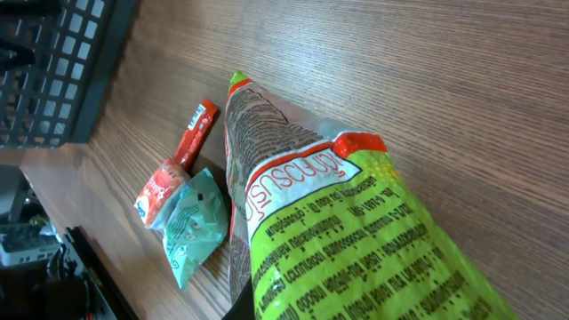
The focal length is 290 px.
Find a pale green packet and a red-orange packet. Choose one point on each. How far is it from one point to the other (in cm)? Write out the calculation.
Pale green packet: at (196, 227), depth ≈ 30.4 cm
Red-orange packet: at (200, 124), depth ≈ 35.8 cm
Difference across the image ≈ 11.5 cm
Depth difference = 35.8 - 30.4 = 5.4 cm
Straight-line distance = √(difference across the image² + depth difference²) = √(11.5² + 5.4²) = 12.7 cm
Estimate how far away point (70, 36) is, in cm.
45.1
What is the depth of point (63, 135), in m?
0.509
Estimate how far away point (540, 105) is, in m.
0.186
